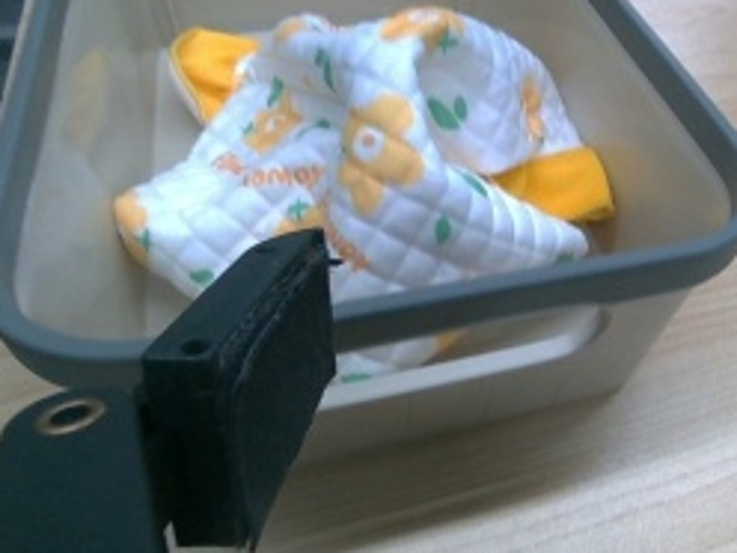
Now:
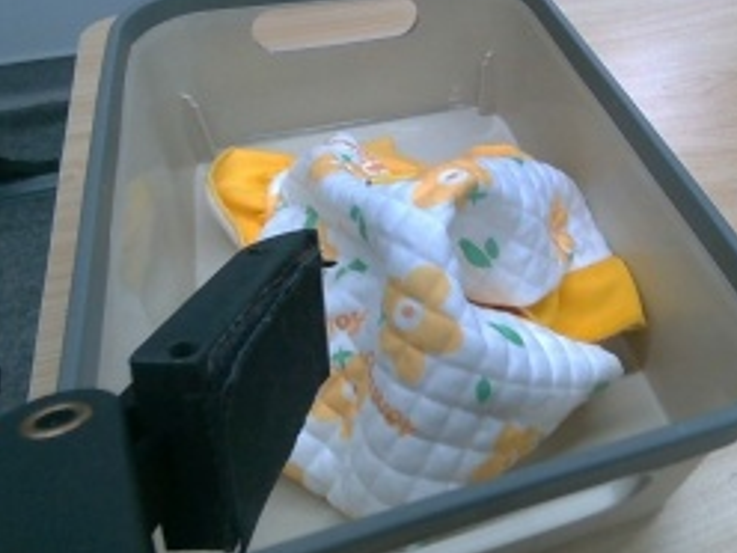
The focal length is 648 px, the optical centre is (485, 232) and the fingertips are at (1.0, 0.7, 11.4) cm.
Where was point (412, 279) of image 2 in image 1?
[374, 107]
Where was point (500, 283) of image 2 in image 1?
[467, 147]
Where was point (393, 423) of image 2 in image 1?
[347, 258]
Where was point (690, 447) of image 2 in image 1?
[652, 281]
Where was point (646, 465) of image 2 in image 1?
[605, 295]
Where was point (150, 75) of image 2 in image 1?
out of view
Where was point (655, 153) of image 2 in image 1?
[639, 37]
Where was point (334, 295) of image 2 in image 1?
[295, 150]
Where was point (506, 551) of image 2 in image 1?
[459, 394]
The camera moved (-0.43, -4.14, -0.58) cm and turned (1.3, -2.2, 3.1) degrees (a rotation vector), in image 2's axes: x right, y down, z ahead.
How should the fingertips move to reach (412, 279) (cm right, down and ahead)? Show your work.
Match in image 1: (374, 107)
Lens distortion: small
With the camera's turn undone = (374, 107) rotated by (-1.3, 2.2, -3.1) degrees = (394, 128)
Disparity in y = 128 - 279 = -151 px
Pixels from centre = 128 - 232 = -104 px
Depth = (focal length · move down - pixels from centre · move ahead) / disparity = (648 · (-4.14) - (-104) · (-0.58)) / (-151) = (-2682.72 - 60.32) / (-151) = -2743.04 / (-151) = 18.2 cm
Right of the camera = (x - centre x) · depth / focal length = (412 - 485) · 18.2 / 648 = -2.1 cm
Down from the camera = (y - centre y) · depth / focal length = (279 - 232) · 18.2 / 648 = 1.3 cm
From the fingertips = (right, down, depth) - fingertips = (-2.1, 1.3, 18.2) - (1.0, 0.7, 11.4) = (-3.1, 0.6, 6.8) cm
Between the fingers? no
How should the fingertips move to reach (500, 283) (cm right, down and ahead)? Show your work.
Match in image 1: (467, 147)
Lens distortion: small
With the camera's turn undone = (467, 147) rotated by (-1.3, 2.2, -3.1) degrees = (488, 162)
Disparity in y = 162 - 283 = -121 px
Pixels from centre = 162 - 232 = -70 px
Depth = (focal length · move down - pixels from centre · move ahead) / disparity = (648 · (-4.14) - (-70) · (-0.58)) / (-121) = (-2682.72 - 40.6) / (-121) = -2723.32 / (-121) = 22.5 cm
Right of the camera = (x - centre x) · depth / focal length = (500 - 485) · 22.5 / 648 = 0.5 cm
Down from the camera = (y - centre y) · depth / focal length = (283 - 232) · 22.5 / 648 = 1.8 cm
From the fingertips = (right, down, depth) - fingertips = (0.5, 1.8, 22.5) - (1.0, 0.7, 11.4) = (-0.5, 1.1, 11.1) cm
Between the fingers? no
